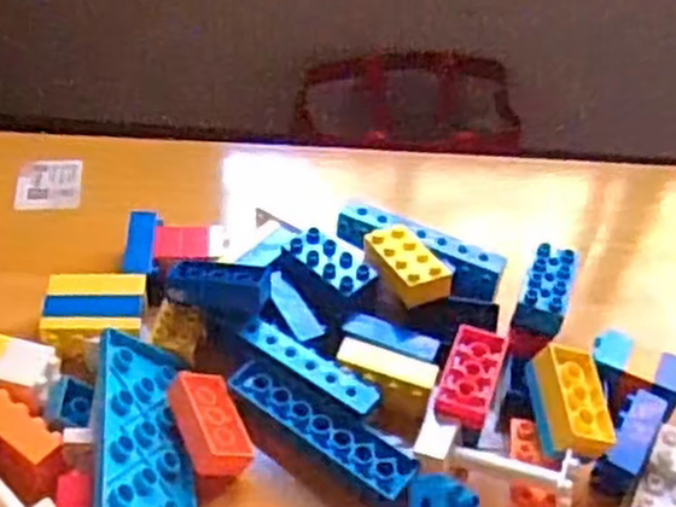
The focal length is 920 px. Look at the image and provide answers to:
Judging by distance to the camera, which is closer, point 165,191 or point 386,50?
point 165,191

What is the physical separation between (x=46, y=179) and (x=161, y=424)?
0.273 m

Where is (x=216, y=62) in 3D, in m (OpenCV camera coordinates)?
(-0.169, -0.267, 1.272)

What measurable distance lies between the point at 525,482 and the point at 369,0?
0.872 meters

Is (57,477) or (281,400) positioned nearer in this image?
(57,477)

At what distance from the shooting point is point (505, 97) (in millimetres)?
1283

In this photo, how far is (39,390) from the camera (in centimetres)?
56.1

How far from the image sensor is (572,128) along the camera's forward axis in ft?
4.223

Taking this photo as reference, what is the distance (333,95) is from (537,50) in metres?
0.290

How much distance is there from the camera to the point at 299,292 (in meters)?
0.636

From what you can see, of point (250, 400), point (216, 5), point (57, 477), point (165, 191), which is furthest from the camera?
point (216, 5)

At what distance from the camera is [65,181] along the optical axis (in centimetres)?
73.3

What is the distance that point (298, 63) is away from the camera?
128.1 centimetres

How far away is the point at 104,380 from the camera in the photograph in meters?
0.544

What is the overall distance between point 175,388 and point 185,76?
0.785 metres

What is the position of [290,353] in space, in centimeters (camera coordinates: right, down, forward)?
(-3.0, 6.4, 58.4)

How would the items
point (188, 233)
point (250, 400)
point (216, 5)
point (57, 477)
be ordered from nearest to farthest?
point (57, 477) → point (250, 400) → point (188, 233) → point (216, 5)

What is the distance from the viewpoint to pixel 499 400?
0.611 m

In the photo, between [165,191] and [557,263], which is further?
[165,191]

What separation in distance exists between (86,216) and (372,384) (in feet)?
0.895

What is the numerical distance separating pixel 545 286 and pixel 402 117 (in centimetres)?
72.5

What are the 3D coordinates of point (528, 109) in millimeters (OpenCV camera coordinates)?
(266, -202, 1283)

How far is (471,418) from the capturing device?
0.550m
